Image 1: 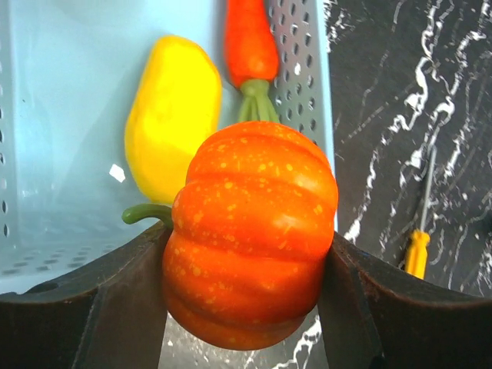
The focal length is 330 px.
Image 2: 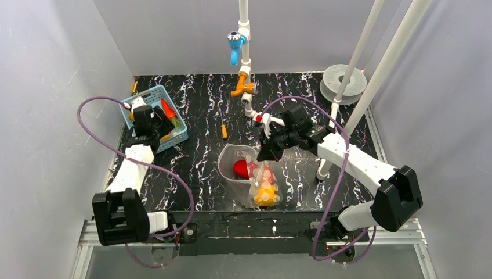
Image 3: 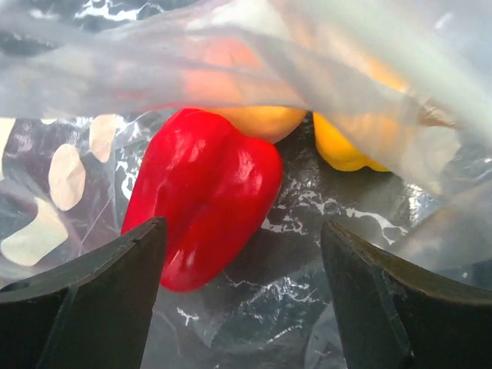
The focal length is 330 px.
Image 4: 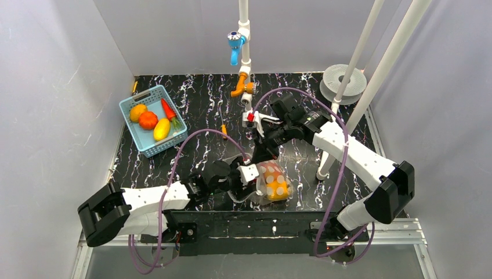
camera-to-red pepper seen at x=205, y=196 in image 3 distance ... 175 mm
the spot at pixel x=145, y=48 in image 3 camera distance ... 270 mm
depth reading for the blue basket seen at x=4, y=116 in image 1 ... 214 mm
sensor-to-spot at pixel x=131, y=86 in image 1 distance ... 254 mm
